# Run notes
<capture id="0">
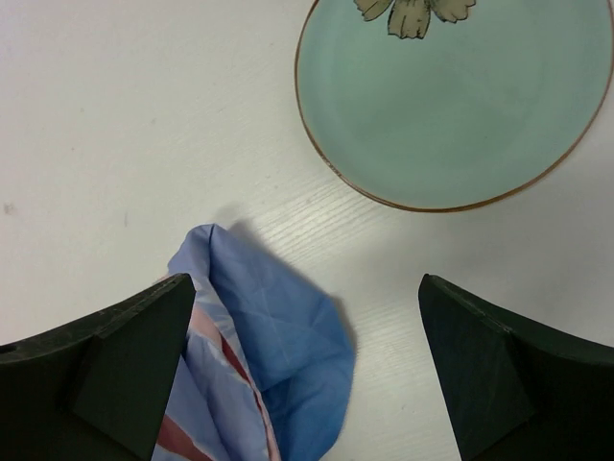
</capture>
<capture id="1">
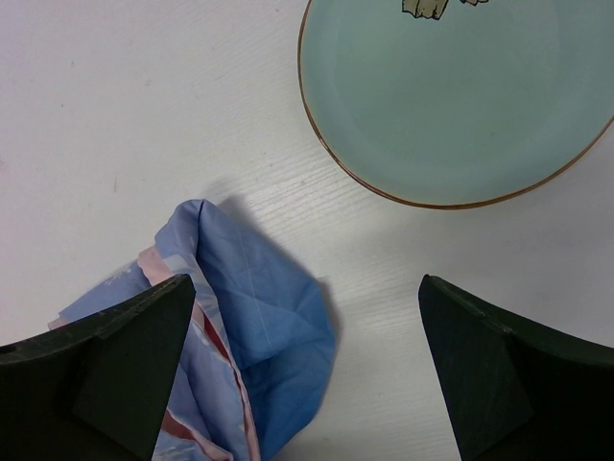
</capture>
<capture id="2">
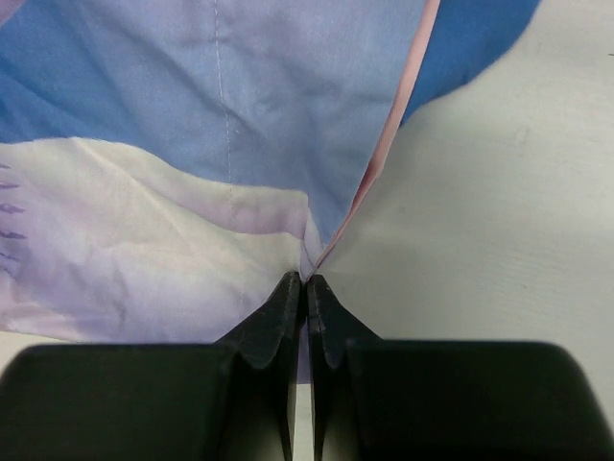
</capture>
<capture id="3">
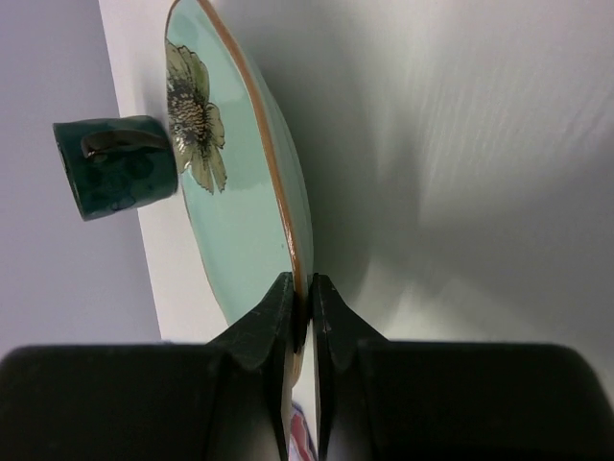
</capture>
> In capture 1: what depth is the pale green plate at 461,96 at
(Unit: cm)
24.6 cm
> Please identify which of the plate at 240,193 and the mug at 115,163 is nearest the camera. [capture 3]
the plate
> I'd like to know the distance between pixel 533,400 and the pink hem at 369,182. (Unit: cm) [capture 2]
10.9 cm
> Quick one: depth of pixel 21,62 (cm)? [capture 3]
44.2 cm
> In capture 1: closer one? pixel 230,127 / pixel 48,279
pixel 230,127
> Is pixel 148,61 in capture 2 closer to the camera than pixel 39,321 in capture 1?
yes
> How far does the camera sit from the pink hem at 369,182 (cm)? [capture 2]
13.5 cm
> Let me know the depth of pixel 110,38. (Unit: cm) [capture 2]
13.2 cm
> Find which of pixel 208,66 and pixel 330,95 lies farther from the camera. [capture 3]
pixel 208,66
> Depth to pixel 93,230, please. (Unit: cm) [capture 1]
35.1 cm
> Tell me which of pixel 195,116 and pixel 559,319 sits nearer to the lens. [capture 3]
pixel 559,319
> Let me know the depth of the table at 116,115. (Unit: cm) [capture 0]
35.0 cm
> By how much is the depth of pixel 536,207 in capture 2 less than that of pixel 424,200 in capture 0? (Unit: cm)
12.4 cm
